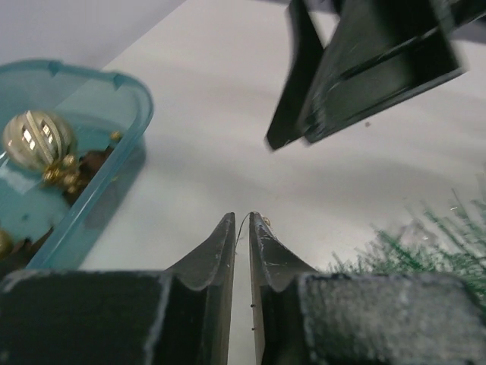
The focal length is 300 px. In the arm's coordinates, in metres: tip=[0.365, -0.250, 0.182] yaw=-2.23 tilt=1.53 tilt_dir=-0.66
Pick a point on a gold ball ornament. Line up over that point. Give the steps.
Gold ball ornament: pixel (38, 138)
Going straight down, the gripper lands at: (250, 310)
Gap right in the image: about -0.239 m
Gap up in the image: about 0.171 m
Image right, in the arm's axes = (cos(yaw), sin(yaw)) = (cos(-2.23), sin(-2.23)) = (-0.612, -0.790)
Image up, in the arm's axes = (-sin(yaw), cos(yaw)) = (0.790, -0.612)
Move = gap right * image right + gap up * image up = -0.239 * (-0.612, -0.790) + 0.171 * (0.790, -0.612) = (0.281, 0.084) m
Target = tip + move = (0.365, -0.250) + (0.281, 0.084) = (0.646, -0.166) m
Distance to move = sqrt(0.281^2 + 0.084^2) = 0.293 m
Lined up before the move (within 0.02 m)? 0.293 >= 0.02, so no
